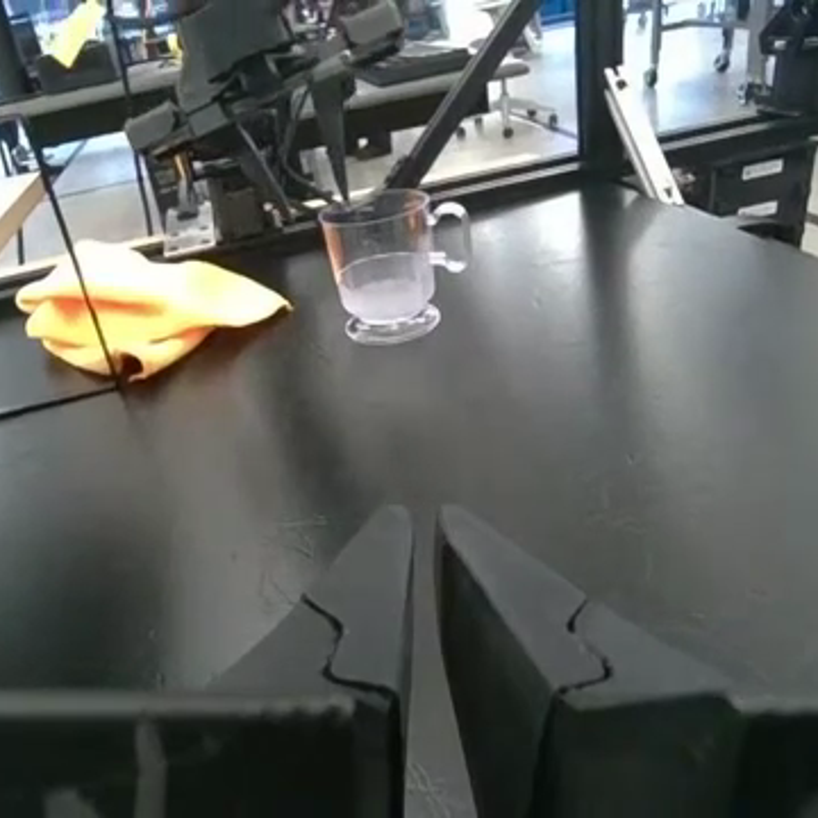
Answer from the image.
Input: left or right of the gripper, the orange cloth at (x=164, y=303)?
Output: The answer is left.
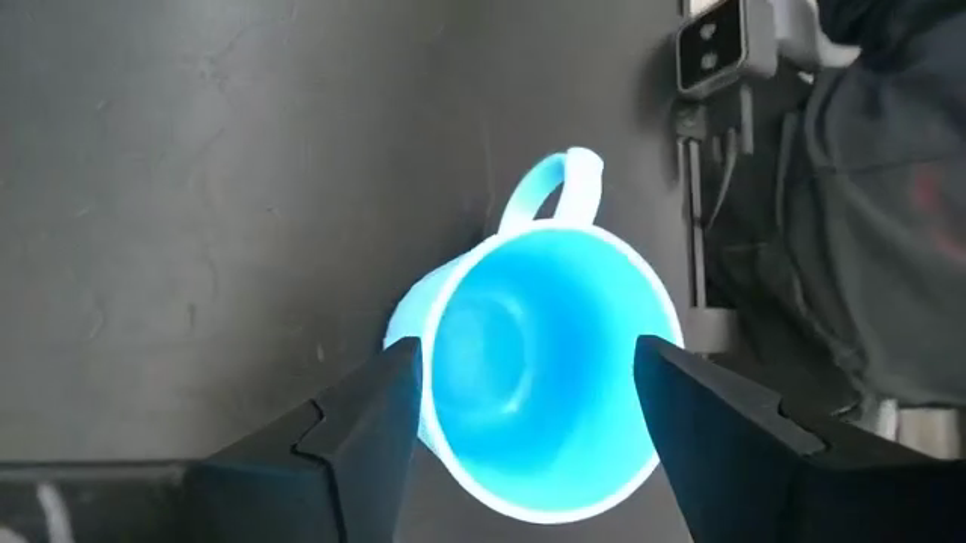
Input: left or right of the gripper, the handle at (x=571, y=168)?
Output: The answer is right.
